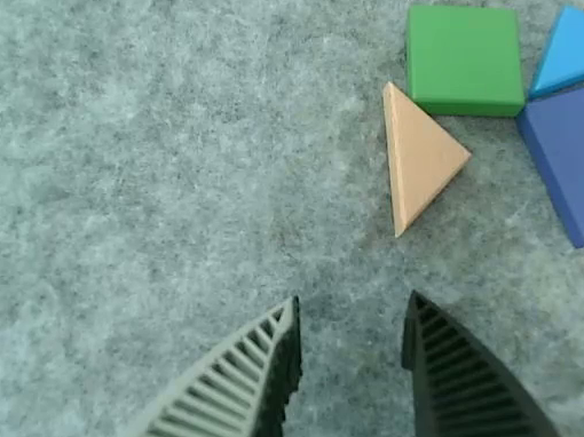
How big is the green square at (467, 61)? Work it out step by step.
Physical size ≈ 3.5 cm
Opposite edges: (408, 61), (519, 61)
Size in pixels = 519 − 408 = 111 px
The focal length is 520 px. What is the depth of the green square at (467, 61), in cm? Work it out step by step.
Distance = focal length × physical size / size in pixels = 520 × 3.5 / 111 = 16.4 cm
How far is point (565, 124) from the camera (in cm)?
16.2
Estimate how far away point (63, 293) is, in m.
0.143
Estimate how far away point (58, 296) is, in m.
0.142
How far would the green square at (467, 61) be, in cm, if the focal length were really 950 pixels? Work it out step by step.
Distance = focal length × physical size / size in pixels = 950 × 3.5 / 111 = 30.0 cm
